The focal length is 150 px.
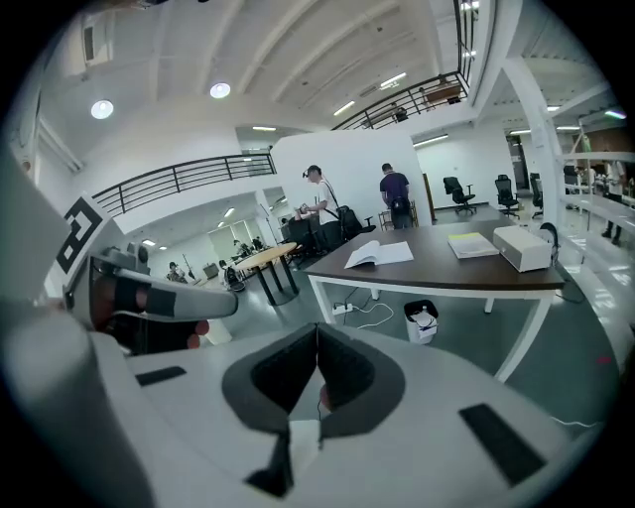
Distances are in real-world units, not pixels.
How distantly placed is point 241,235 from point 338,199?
11.219ft

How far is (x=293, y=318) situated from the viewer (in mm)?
1800

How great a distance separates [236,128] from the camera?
3.875 metres

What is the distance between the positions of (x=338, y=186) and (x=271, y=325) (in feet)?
10.819

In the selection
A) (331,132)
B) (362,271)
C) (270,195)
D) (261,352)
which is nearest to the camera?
(261,352)

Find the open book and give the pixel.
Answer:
[380, 253]

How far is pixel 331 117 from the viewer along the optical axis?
4.159 meters

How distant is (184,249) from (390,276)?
5.396 meters

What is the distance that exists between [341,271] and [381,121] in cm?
520.0

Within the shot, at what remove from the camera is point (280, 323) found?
5.849 ft

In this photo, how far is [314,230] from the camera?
11.573 ft

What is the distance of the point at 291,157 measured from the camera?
13.207ft

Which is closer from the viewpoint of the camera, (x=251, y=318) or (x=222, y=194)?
(x=251, y=318)

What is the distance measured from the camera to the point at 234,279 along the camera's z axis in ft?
11.482

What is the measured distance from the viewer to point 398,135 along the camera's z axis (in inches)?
89.28

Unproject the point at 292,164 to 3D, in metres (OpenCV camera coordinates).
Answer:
(-0.740, -2.693, 4.103)

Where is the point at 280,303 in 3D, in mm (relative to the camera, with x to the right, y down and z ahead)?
(-571, 778, 2249)

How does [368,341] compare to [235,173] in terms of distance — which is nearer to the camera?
[368,341]
